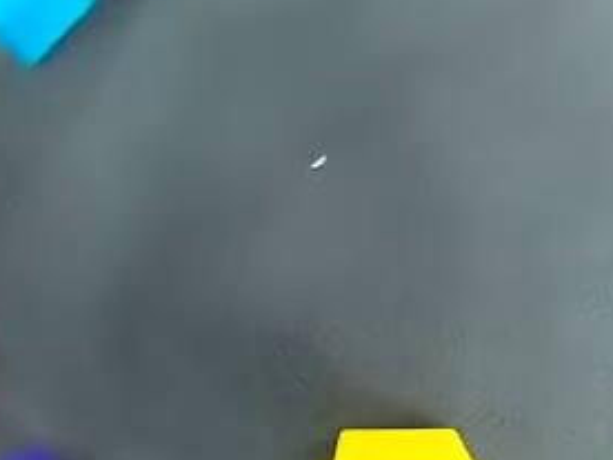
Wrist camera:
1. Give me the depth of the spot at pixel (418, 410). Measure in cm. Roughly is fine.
approx. 11cm
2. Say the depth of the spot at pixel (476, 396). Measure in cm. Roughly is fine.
approx. 11cm
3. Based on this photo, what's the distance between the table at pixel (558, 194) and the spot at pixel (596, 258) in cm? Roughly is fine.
approx. 2cm
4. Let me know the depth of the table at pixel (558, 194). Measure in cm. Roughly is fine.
approx. 11cm
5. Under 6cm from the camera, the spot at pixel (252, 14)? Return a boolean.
false
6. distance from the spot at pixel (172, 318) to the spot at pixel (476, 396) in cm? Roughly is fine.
approx. 8cm
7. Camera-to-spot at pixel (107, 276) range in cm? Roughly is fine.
approx. 12cm
